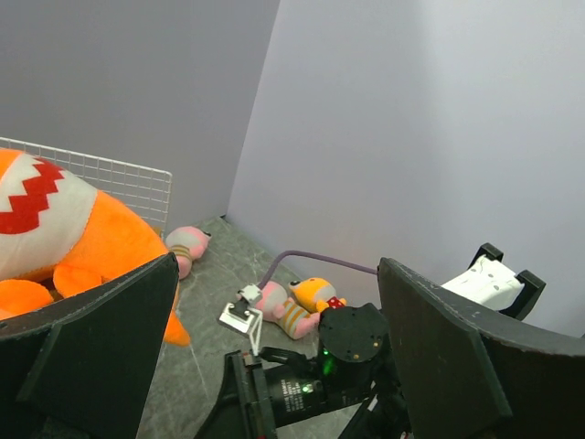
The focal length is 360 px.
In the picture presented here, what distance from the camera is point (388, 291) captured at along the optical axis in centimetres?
13.2

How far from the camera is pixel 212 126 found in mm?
981

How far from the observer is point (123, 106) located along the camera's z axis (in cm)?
74.9

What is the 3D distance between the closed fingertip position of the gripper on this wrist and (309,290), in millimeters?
787

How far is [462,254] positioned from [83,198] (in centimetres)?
79.1

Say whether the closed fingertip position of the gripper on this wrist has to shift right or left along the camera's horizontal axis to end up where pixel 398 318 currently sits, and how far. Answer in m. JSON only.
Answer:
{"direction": "right", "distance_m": 0.042}

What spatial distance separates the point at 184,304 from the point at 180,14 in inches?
25.21

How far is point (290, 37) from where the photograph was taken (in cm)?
93.5

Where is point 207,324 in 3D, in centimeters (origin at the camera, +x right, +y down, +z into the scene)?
(-19.5, 23.7, 82.6)

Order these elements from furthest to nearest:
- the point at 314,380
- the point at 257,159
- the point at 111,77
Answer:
the point at 257,159, the point at 111,77, the point at 314,380

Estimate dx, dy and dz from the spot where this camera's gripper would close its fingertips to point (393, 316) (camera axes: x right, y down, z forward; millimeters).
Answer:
(42, 16, -23)

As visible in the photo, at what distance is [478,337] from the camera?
2.76 inches

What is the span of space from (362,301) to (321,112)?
0.53 metres

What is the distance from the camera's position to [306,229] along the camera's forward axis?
1.07m

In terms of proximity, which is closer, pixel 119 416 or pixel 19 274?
pixel 119 416

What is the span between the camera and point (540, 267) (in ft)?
2.43

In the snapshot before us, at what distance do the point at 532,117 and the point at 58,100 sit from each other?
35.03 inches

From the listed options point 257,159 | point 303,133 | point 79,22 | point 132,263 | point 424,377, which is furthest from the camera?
point 257,159

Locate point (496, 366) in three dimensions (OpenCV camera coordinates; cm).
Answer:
(3.7, 2.6, 6.3)

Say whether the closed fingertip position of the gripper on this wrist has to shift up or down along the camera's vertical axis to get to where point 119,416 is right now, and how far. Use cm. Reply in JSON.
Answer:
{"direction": "down", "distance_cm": 3.7}

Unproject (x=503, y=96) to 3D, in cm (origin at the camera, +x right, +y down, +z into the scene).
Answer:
(41.8, -24.8, 69.9)

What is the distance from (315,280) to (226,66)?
1.961ft

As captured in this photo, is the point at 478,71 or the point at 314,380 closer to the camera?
the point at 314,380

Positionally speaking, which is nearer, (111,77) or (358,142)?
(111,77)

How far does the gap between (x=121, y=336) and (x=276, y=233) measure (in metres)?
1.04

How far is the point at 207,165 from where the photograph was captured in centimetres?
104.9

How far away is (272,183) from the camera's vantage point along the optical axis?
1099mm
